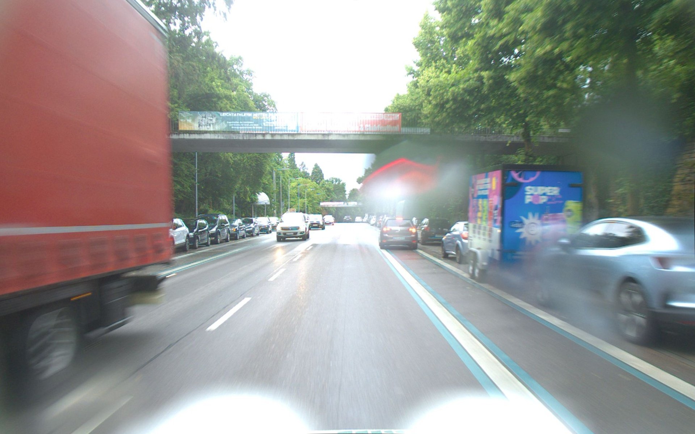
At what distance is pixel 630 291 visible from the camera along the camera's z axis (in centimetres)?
744

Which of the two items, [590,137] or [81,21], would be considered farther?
[590,137]

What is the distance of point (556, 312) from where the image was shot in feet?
31.4

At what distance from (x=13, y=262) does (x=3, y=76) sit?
1.29 meters

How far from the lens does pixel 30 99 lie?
4.58 m

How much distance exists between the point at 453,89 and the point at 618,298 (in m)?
16.5

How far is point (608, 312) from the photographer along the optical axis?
8.15 m

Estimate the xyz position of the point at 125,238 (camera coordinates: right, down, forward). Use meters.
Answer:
(-2.47, 0.26, 6.33)

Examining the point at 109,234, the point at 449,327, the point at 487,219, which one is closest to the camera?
the point at 109,234

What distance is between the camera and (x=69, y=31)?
17.3ft

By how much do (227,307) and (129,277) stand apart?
3.27 meters

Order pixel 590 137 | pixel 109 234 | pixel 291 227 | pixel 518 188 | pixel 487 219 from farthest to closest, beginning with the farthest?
1. pixel 291 227
2. pixel 590 137
3. pixel 487 219
4. pixel 518 188
5. pixel 109 234

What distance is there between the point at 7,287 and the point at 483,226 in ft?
38.6

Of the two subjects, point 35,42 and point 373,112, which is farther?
point 373,112

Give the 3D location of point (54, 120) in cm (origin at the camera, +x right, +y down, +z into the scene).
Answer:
(-250, -75, 490)

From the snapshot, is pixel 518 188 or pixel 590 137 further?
pixel 590 137

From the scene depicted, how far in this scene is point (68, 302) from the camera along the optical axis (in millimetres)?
5122

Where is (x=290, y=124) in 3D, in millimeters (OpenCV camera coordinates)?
(-3111, -4197, 28985)

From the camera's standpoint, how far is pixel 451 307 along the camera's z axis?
9.94 meters

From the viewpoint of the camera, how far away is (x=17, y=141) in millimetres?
4379

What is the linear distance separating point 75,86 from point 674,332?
7.10 m

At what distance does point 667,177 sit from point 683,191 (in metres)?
1.19

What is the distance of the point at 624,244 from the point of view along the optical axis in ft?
26.2
